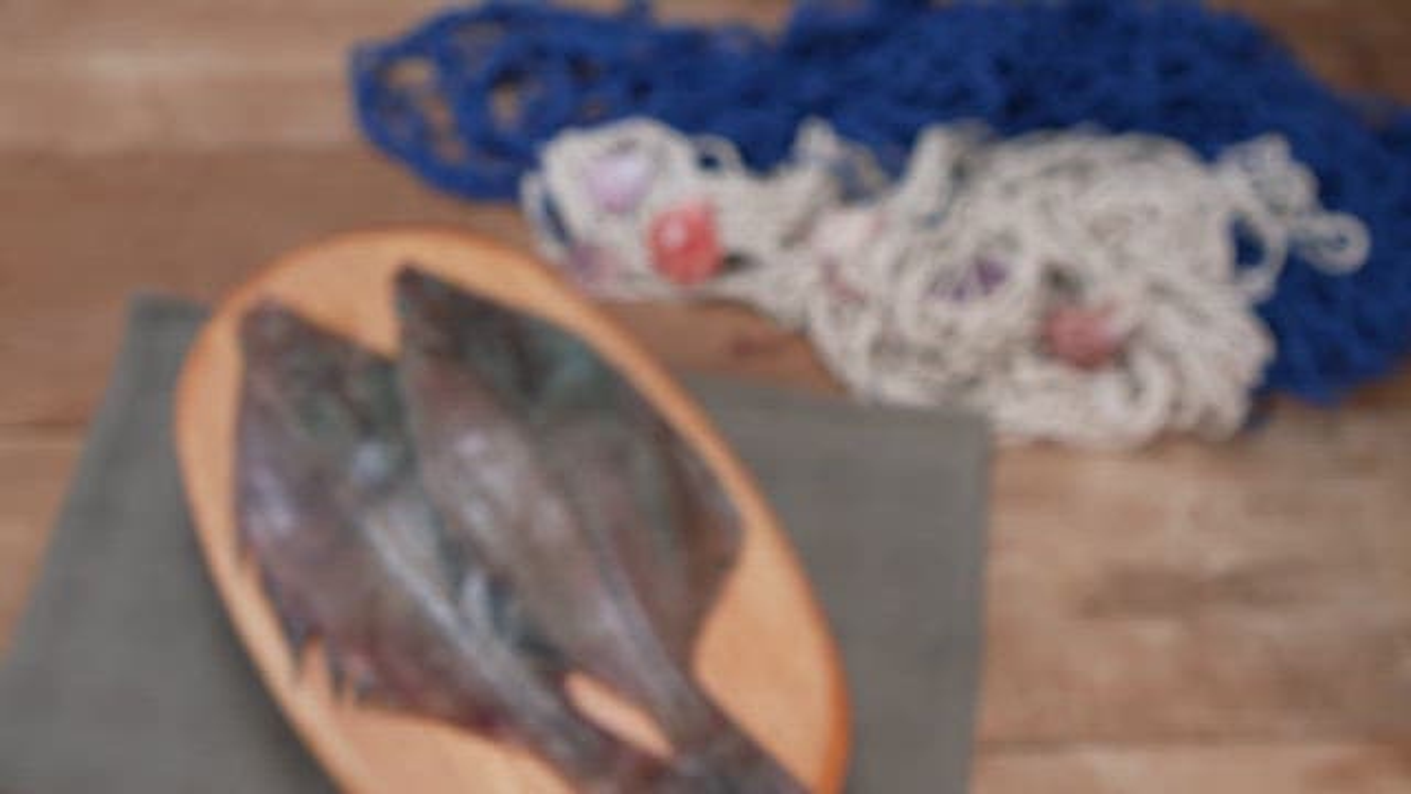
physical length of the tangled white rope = 33.0 cm
